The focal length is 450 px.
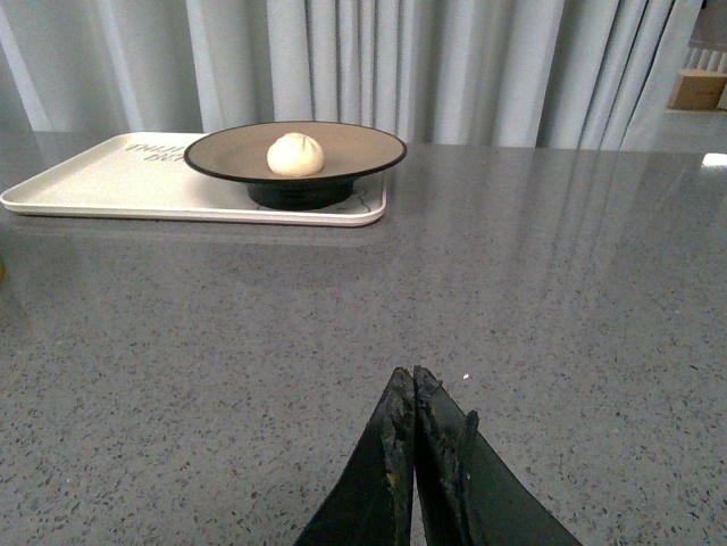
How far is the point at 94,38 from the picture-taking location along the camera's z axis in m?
0.67

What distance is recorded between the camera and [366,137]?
1.755 feet

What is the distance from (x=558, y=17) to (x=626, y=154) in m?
0.22

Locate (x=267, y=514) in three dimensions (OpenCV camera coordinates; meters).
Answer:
(-0.040, 0.098, 0.186)

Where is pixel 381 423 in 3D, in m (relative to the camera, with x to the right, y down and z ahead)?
(0.003, 0.025, 0.078)

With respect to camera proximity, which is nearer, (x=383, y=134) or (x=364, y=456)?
(x=364, y=456)

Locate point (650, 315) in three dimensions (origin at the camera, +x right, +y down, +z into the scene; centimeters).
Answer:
(20.3, 2.6, 31.7)

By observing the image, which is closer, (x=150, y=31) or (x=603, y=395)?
(x=603, y=395)

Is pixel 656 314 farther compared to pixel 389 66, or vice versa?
pixel 389 66

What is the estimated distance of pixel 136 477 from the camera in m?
0.20

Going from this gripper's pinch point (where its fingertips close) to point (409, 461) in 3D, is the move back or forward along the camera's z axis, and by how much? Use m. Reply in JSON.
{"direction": "back", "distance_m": 0.028}

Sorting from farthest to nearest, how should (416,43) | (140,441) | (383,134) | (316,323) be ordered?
(416,43)
(383,134)
(316,323)
(140,441)

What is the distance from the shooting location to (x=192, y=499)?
191 mm

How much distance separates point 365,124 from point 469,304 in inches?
17.56

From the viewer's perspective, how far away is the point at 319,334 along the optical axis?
0.29 m

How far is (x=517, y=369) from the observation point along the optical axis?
0.27 meters

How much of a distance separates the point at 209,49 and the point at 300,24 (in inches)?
5.23

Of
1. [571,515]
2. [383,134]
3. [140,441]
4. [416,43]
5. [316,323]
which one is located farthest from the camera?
[416,43]

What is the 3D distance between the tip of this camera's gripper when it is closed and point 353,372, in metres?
0.16

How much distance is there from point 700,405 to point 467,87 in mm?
539

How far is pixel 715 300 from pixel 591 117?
16.69 inches

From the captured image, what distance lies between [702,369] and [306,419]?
238 mm

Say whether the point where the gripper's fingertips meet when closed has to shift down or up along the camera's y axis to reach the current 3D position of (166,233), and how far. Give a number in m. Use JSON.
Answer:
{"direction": "up", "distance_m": 0.063}

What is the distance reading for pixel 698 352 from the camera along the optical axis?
0.28 m

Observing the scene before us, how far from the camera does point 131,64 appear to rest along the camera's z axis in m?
0.65

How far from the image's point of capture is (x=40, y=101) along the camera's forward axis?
2.245ft

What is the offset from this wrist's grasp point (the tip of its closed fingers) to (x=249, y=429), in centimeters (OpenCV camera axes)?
(-6.4, 5.2, 12.3)
